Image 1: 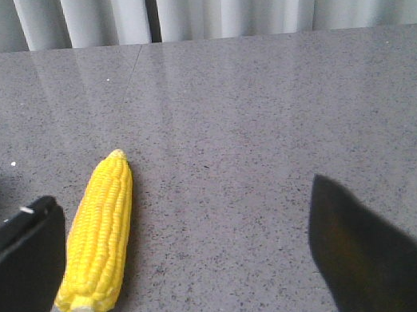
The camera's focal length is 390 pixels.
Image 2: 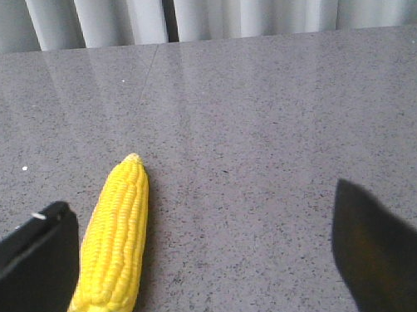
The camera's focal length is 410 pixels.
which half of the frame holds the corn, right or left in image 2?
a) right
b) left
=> b) left
